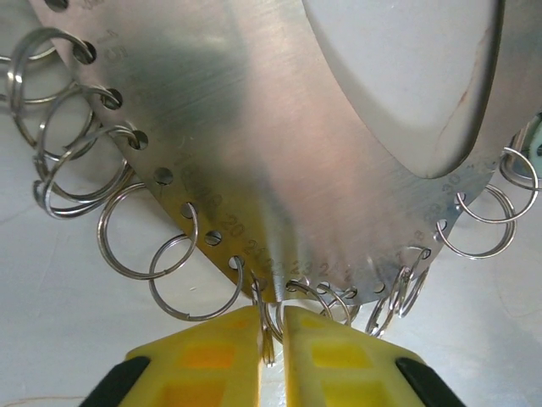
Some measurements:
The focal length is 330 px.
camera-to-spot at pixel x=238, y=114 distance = 3.0 inches
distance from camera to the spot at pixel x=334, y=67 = 3.2 inches
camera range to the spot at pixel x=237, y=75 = 3.0 inches
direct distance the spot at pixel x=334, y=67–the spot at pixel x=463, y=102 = 1.6 inches
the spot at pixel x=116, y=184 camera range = 3.1 inches
